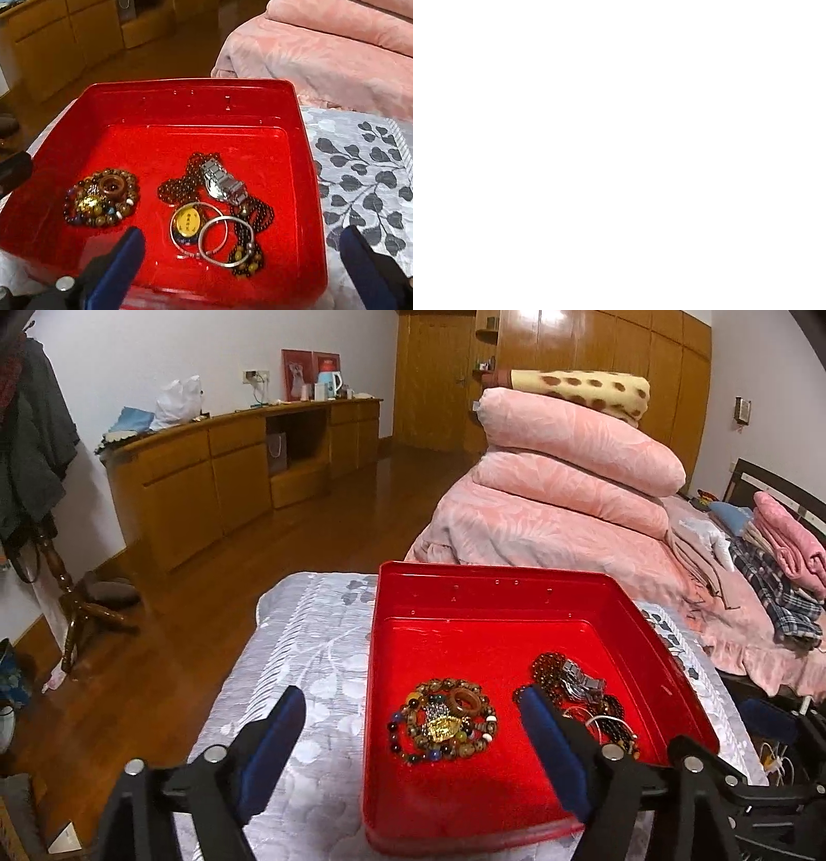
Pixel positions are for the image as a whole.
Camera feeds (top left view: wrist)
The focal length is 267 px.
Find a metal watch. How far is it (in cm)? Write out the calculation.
Pixel: (222, 181)
Edges: (200, 168), (242, 202)
Apparent size = √((242 - 200)² + (202 - 168)²) = 54 px
Actual size ≈ 5.0 cm
Depth = focal length · actual size / apparent size = 267 · 5.0 / 54 = 24.7 cm
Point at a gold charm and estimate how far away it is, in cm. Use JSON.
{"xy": [103, 196], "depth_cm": 22.9}
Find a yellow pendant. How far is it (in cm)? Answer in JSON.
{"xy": [188, 222], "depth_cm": 22.3}
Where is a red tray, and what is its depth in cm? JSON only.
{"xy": [310, 179], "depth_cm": 19.2}
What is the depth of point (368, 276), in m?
0.082
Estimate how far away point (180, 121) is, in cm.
32.2
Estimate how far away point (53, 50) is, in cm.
113.3
